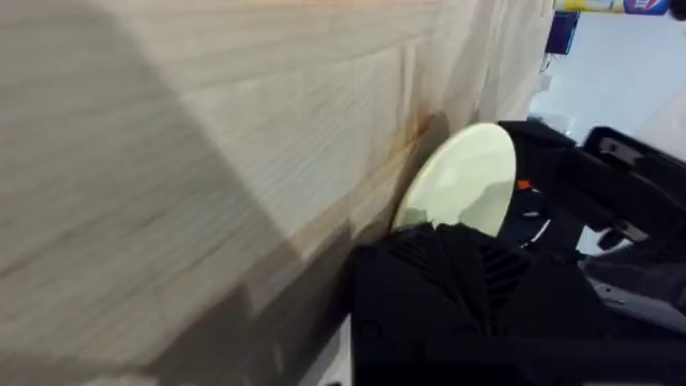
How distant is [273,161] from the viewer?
92 mm

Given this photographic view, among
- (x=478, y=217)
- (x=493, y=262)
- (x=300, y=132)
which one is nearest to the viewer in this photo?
(x=300, y=132)

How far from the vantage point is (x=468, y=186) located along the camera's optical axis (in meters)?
0.21

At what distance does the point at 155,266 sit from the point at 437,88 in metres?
0.18

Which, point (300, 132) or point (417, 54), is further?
point (417, 54)

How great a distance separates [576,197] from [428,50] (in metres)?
0.22

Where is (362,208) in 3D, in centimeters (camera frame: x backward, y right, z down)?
(-15.6, 0.9, 0.5)

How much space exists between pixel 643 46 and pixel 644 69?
7.9cm

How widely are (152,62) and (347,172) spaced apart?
81mm

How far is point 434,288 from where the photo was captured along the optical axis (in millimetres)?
140

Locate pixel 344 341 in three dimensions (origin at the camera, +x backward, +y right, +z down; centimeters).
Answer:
(-18.2, 0.2, 6.7)

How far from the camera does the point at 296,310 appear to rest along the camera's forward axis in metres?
0.12

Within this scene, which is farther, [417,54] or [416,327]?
[417,54]

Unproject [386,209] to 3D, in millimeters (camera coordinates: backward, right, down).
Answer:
(-185, 22, 6)

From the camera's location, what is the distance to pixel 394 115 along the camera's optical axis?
6.24 inches

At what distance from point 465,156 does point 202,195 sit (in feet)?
0.51

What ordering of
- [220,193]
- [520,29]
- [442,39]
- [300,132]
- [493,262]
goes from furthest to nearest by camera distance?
[520,29] > [442,39] > [493,262] > [300,132] > [220,193]

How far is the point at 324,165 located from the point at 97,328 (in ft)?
0.23

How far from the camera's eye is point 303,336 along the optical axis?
0.14 metres

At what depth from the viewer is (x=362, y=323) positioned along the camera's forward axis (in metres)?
0.13

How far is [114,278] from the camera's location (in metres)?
0.06

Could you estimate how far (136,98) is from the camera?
5.7 centimetres

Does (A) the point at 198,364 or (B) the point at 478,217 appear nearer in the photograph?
(A) the point at 198,364
